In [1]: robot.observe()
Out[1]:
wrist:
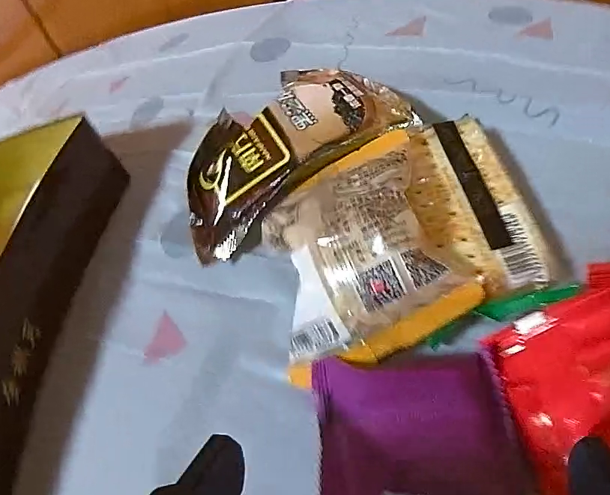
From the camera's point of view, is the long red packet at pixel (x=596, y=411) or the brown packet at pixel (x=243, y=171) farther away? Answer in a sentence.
It would be the brown packet.
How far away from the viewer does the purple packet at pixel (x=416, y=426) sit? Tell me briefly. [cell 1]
117 millimeters or so.
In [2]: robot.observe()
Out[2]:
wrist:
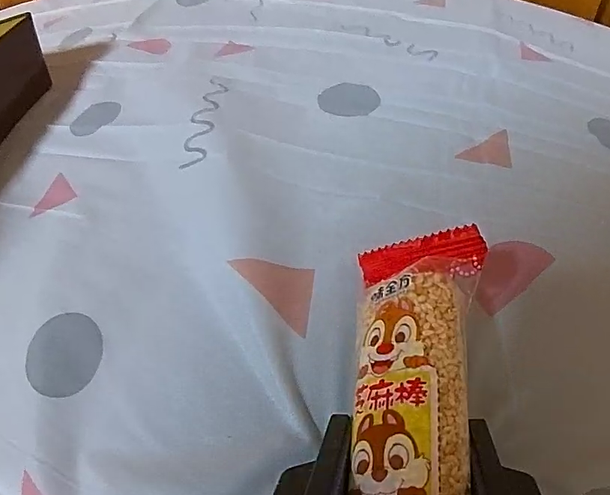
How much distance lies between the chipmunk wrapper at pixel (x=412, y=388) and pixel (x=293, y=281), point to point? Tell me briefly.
Approximately 65 millimeters.
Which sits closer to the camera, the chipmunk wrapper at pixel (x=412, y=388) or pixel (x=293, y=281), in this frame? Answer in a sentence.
The chipmunk wrapper at pixel (x=412, y=388) is closer to the camera.
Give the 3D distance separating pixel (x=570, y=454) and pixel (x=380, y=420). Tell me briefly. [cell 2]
64 millimeters
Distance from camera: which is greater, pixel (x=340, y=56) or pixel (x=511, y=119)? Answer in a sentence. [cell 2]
It would be pixel (x=340, y=56).
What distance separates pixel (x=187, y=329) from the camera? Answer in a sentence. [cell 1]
The camera is 199 millimeters from pixel (x=187, y=329).
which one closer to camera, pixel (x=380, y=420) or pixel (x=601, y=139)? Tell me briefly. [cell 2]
Pixel (x=380, y=420), I think.
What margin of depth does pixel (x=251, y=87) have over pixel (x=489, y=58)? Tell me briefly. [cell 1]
47 millimeters farther.
